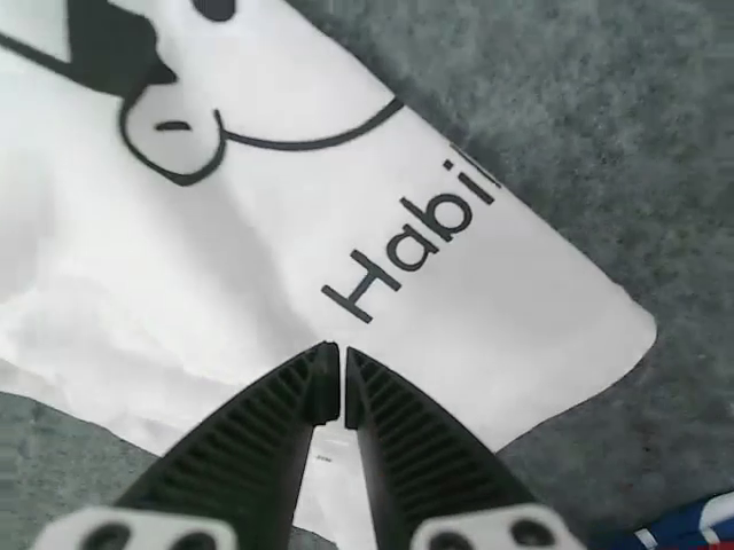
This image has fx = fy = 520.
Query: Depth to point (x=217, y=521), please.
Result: Approx. 7.5 centimetres
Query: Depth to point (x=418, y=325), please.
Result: Approx. 17.0 centimetres
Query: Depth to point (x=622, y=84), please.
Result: Approx. 14.7 centimetres
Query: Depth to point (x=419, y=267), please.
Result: Approx. 16.2 centimetres
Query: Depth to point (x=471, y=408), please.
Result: Approx. 18.1 centimetres
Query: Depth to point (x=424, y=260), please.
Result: Approx. 16.2 centimetres
